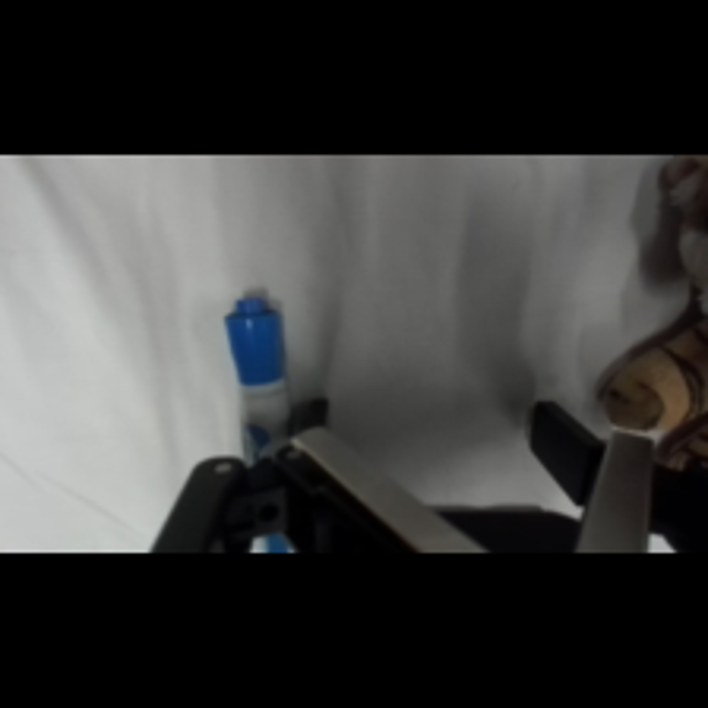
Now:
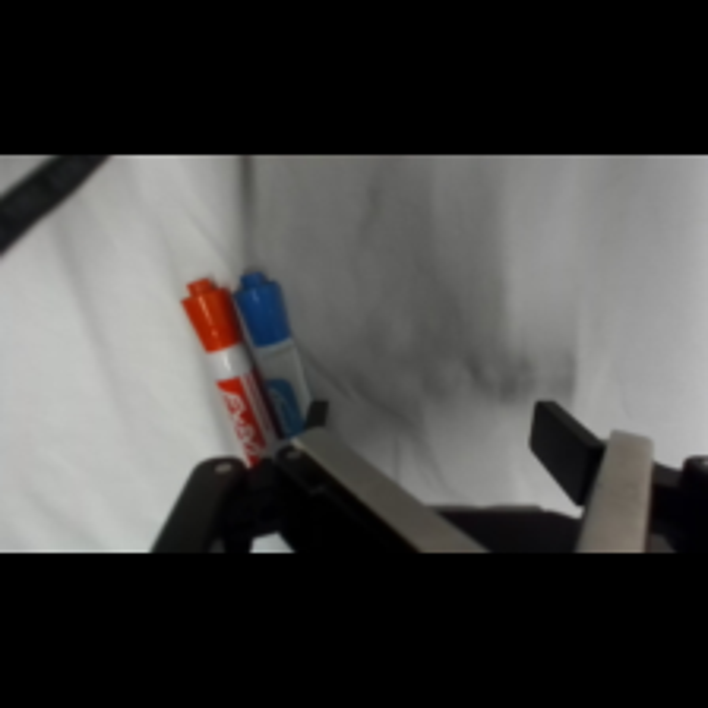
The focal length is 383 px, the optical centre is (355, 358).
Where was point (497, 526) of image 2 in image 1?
on the gripper
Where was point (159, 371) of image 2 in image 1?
out of view
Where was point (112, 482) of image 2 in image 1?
out of view
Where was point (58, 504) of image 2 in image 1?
out of view
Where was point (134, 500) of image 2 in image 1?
out of view
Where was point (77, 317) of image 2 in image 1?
out of view
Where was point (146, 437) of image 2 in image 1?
out of view
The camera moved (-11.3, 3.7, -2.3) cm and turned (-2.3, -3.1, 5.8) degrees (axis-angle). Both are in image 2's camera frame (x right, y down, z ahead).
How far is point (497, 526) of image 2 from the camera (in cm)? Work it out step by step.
Same point in image 1: it moves with the camera, so can't triangulate
Depth: about 8.4 cm
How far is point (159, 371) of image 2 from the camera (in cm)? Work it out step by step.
Same point in image 1: out of view, so can't triangulate
Depth: about 17.3 cm
